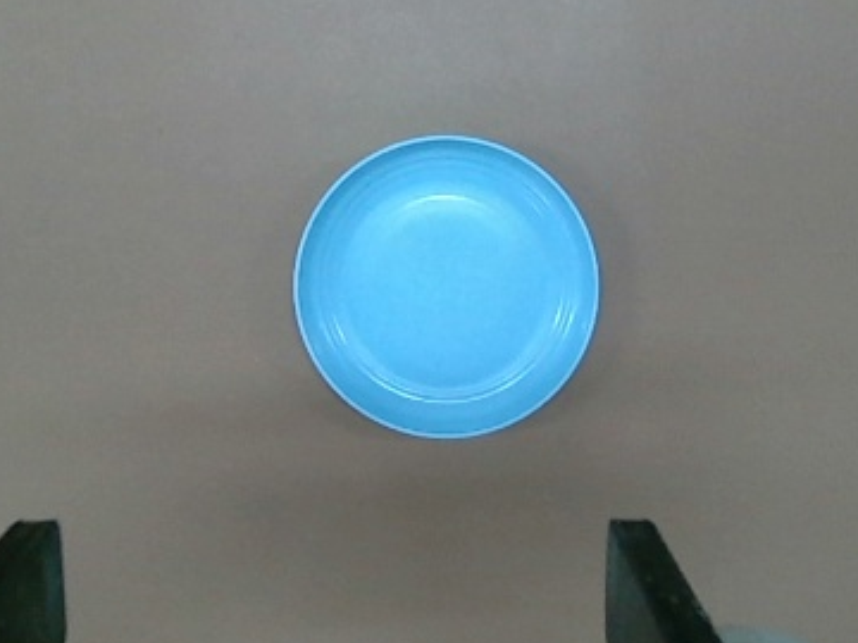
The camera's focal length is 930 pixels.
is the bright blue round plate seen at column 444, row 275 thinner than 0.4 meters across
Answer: yes
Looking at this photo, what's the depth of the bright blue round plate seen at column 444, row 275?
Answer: Approximately 614 millimeters.
